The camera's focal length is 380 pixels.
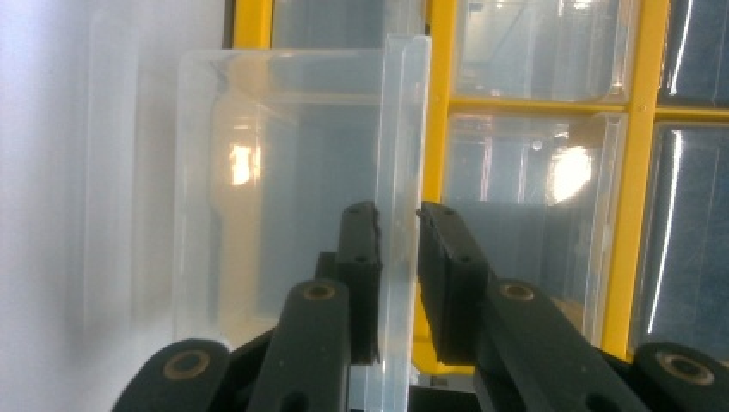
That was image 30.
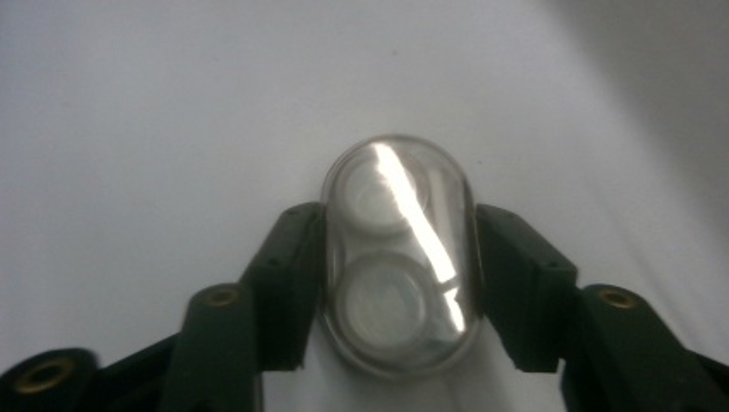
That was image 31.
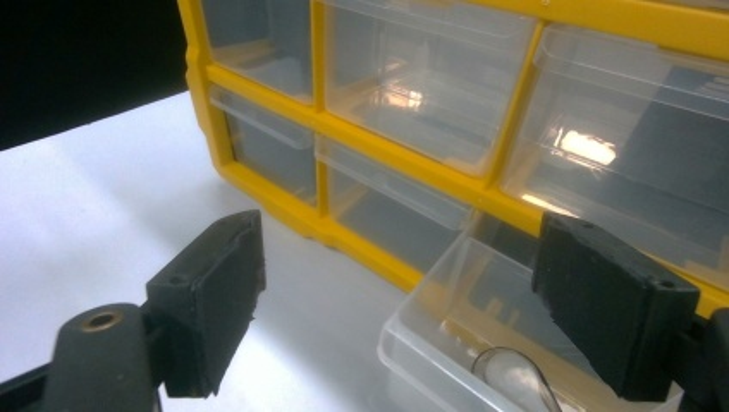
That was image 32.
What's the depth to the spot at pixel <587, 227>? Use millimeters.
89 millimetres
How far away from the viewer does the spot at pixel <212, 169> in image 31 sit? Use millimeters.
119 millimetres
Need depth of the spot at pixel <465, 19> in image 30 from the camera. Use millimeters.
187 millimetres
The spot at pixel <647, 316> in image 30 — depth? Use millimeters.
182 millimetres
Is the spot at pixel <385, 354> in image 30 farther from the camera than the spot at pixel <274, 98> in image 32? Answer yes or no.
No
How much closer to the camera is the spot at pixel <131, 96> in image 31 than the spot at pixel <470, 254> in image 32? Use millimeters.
78 millimetres
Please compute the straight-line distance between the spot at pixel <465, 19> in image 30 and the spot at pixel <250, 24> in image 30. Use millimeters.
108 millimetres
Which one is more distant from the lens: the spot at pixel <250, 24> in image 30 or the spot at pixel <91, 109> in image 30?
The spot at pixel <250, 24> in image 30
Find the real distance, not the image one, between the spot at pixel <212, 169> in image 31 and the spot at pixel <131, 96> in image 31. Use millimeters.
41 millimetres
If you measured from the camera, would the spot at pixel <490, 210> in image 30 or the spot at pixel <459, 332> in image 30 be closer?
The spot at pixel <459, 332> in image 30
